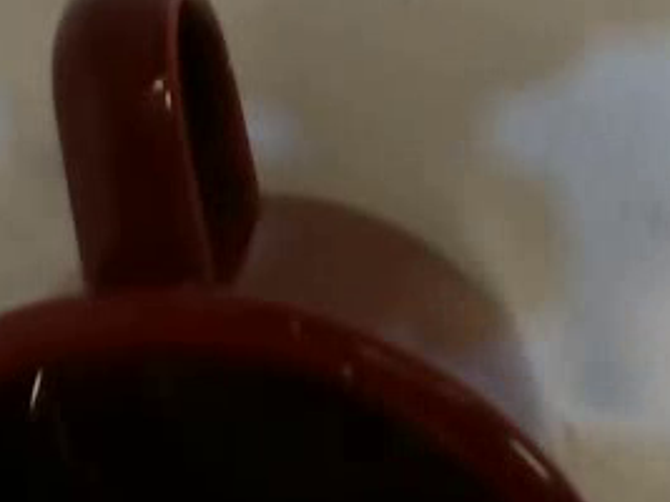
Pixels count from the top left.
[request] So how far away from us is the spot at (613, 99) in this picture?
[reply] 22.5 cm, roughly.
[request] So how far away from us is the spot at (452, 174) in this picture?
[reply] 22.9 cm, roughly.
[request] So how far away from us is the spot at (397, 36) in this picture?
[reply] 22.5 cm, roughly.
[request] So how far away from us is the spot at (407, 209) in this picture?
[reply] 23.0 cm, roughly.
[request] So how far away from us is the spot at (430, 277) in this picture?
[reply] 22.2 cm, roughly.
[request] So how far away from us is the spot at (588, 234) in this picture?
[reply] 22.9 cm, roughly.
